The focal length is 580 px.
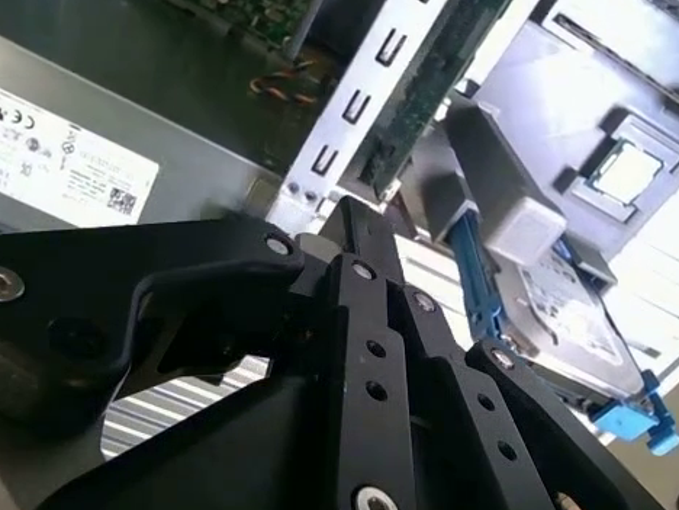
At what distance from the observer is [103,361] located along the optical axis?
0.069 m

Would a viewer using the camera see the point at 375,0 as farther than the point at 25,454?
Yes

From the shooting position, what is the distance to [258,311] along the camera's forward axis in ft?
0.359

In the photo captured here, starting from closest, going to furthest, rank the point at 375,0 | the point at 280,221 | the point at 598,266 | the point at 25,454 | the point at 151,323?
the point at 25,454 < the point at 151,323 < the point at 375,0 < the point at 280,221 < the point at 598,266

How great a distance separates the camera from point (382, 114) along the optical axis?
35.1cm

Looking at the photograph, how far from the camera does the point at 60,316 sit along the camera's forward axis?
7.1 cm

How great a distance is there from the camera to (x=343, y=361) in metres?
0.085

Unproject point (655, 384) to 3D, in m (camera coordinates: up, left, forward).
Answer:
(-0.070, -0.170, 0.308)

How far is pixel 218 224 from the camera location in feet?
0.354

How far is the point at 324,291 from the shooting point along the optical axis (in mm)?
114

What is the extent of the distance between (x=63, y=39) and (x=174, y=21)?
0.098 m

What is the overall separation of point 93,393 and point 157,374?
0.095 feet

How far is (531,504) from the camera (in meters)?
0.073

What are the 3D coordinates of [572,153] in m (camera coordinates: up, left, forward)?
(0.066, -0.151, 0.370)

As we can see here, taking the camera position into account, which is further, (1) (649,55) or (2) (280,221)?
(1) (649,55)

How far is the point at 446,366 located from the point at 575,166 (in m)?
0.318

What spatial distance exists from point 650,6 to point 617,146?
8.1 cm

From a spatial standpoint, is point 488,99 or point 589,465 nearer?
point 589,465

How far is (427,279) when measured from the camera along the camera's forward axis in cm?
43.4

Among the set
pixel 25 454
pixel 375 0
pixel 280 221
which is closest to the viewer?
pixel 25 454

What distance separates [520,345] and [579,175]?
6.11 inches

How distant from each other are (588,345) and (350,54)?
8.17 inches

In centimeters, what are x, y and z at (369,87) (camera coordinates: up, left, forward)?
(5.5, -1.0, 18.7)
